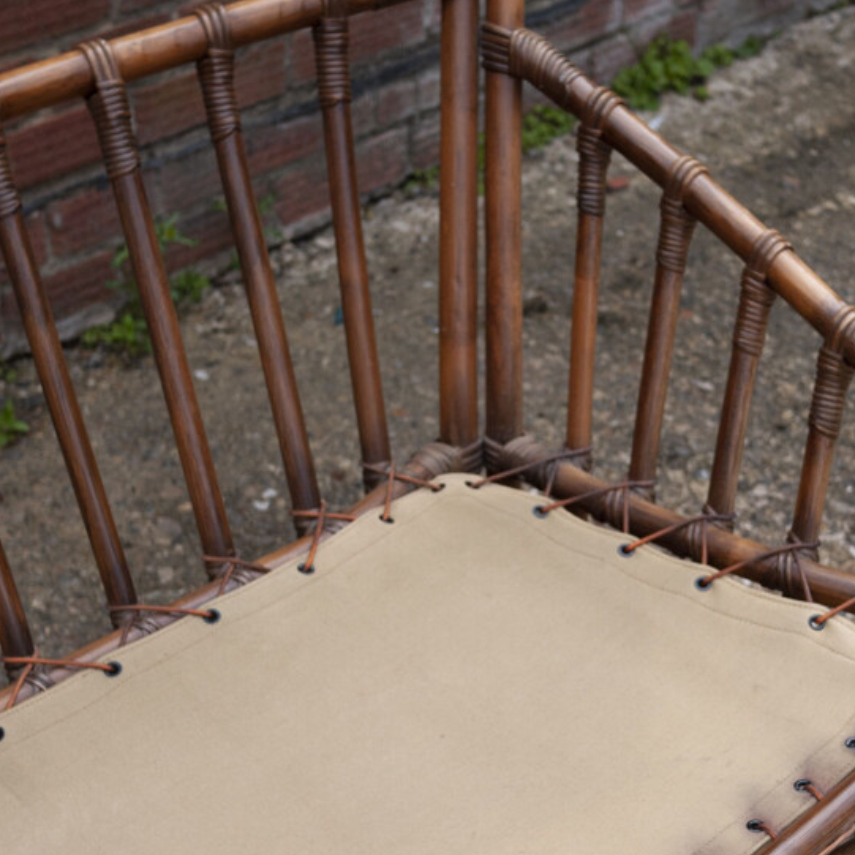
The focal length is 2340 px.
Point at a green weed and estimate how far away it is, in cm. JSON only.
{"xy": [675, 70], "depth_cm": 296.9}
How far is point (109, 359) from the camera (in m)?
2.436
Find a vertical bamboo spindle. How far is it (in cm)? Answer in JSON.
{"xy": [43, 340], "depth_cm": 168.5}
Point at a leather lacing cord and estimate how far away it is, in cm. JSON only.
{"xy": [534, 467], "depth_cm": 185.1}
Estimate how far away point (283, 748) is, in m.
1.642
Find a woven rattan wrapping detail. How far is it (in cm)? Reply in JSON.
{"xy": [111, 111], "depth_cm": 167.5}
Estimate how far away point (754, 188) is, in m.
2.812
